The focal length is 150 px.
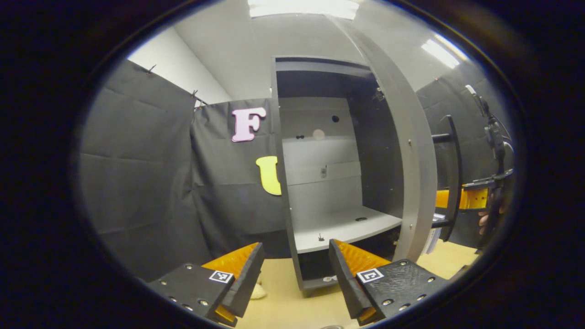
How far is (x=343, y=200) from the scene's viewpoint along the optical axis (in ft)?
2.052

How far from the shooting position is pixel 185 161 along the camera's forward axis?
82.2 centimetres

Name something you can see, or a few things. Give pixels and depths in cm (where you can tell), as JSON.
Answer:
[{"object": "grey shelf", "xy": [343, 226], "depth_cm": 43.3}, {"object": "pale wooden bench", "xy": [292, 306]}, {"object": "cabinet", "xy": [329, 183], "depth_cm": 62.5}]

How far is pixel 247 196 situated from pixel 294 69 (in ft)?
2.721

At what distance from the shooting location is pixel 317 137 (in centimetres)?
63.4

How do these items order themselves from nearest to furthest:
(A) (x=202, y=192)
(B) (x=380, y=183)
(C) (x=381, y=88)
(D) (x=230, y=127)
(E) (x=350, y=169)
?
1. (C) (x=381, y=88)
2. (B) (x=380, y=183)
3. (E) (x=350, y=169)
4. (A) (x=202, y=192)
5. (D) (x=230, y=127)

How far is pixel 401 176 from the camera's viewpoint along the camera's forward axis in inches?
14.20

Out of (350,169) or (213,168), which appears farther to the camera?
(213,168)

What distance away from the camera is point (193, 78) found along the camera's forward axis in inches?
52.24

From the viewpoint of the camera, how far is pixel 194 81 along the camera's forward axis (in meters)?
1.342

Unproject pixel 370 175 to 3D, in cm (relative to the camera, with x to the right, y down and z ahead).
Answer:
(33.1, 3.9, 55.2)

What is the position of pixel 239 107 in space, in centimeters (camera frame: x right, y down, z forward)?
(-45.3, -57.9, 110.4)

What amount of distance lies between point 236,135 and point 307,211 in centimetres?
80.7

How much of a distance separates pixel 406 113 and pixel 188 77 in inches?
89.76

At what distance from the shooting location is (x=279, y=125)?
31.4 centimetres

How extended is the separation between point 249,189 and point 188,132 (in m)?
0.699

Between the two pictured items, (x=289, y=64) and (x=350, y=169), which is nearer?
(x=289, y=64)

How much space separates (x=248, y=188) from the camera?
91.0 cm
